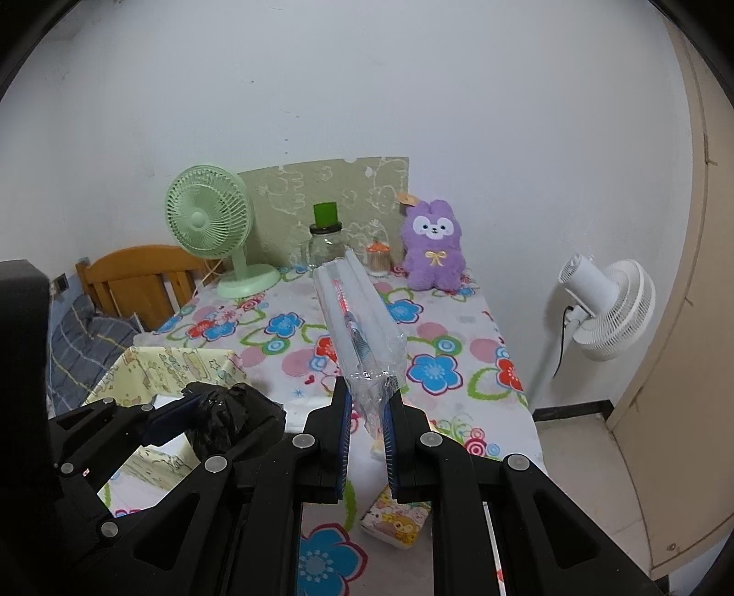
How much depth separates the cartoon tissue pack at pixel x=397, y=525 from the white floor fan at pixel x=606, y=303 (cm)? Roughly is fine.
About 31cm.
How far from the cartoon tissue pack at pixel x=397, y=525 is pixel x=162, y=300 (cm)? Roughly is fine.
approx 105cm
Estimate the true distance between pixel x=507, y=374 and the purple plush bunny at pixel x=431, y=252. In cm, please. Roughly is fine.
It's about 31cm.
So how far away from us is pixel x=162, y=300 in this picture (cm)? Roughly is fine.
Depth: 86cm.
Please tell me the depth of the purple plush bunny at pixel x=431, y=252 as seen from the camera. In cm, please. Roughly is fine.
I'd estimate 58cm.
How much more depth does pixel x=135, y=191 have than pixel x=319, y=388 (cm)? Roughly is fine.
30cm, approximately.
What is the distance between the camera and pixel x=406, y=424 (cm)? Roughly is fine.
I'd estimate 9cm.
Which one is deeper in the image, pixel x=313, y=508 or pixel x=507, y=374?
Pixel x=507, y=374 is further away.
